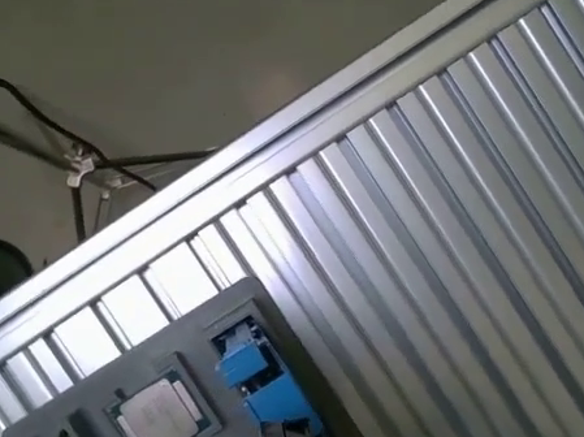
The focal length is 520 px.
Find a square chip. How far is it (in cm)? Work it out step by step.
Location: (159, 419)
Opposite edges: (129, 436), (191, 399)
Apparent size = √((191 − 129)² + (436 − 399)²) = 72 px
Physical size ≈ 4.7 cm
Depth = focal length × physical size / apparent size = 520 × 4.7 / 72 = 33.9 cm
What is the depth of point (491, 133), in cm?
34.8
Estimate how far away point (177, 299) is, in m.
0.35
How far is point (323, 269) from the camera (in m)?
0.35
